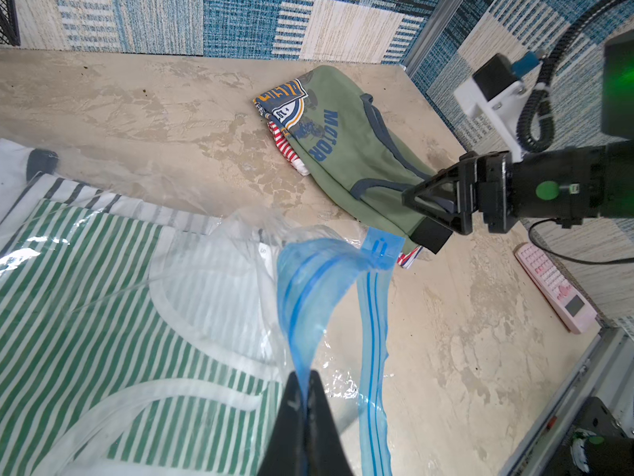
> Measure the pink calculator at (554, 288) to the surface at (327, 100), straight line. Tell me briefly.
roughly 51.8 centimetres
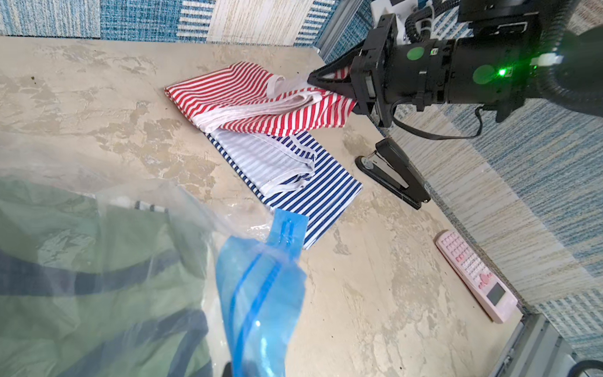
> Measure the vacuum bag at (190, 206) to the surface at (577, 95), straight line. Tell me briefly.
roughly 36.4 centimetres
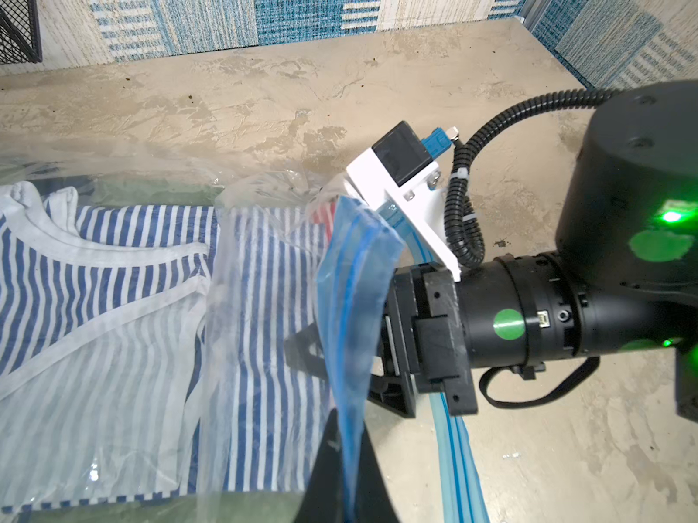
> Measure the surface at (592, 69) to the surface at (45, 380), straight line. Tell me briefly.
roughly 84.4 centimetres
